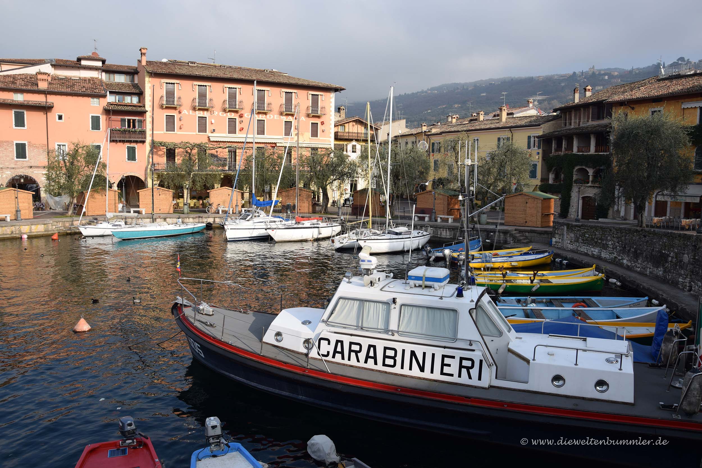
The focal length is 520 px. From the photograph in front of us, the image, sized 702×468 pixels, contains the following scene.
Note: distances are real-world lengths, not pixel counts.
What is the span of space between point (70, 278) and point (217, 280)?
267 inches

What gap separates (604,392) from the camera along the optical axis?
9195 mm

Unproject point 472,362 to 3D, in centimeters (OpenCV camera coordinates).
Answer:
(235, 249, 995)

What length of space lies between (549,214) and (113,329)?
33.0 m

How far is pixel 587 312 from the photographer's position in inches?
689

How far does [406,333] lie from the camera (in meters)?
10.5

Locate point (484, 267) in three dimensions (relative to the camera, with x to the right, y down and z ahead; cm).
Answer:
(696, 174, 2686)

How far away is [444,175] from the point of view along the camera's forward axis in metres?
55.0

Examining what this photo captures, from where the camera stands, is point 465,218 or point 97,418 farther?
point 465,218

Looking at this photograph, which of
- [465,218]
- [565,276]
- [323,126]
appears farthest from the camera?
[323,126]

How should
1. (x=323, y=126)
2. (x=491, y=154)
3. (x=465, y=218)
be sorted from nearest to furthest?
(x=465, y=218) → (x=491, y=154) → (x=323, y=126)

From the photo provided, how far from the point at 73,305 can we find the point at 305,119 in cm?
4311

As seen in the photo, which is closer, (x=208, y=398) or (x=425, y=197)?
(x=208, y=398)

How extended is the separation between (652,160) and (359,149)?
4228 centimetres

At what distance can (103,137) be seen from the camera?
51719 millimetres

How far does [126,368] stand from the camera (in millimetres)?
13680

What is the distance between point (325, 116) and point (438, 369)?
5261 centimetres

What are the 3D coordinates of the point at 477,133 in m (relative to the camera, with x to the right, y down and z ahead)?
(14.51, -11.56, 59.06)

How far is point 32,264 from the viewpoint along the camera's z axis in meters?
27.6

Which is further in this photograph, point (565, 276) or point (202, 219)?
point (202, 219)

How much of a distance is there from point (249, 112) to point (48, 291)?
38374mm

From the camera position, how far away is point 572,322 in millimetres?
14773

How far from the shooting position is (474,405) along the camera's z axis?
9516 millimetres
